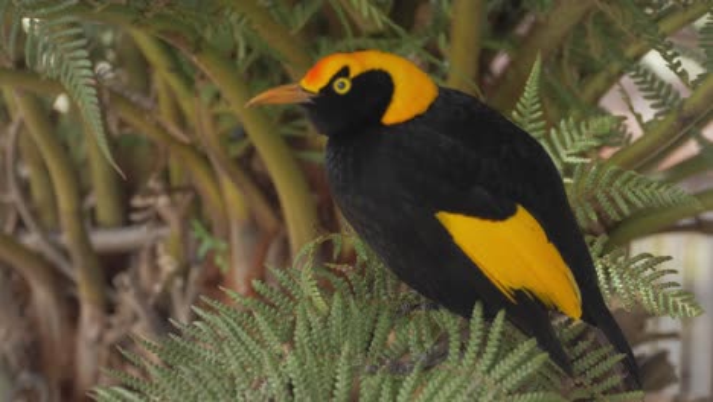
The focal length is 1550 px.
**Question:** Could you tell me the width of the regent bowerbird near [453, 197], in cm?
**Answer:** 9.4 cm

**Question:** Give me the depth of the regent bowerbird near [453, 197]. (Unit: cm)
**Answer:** 76.3 cm

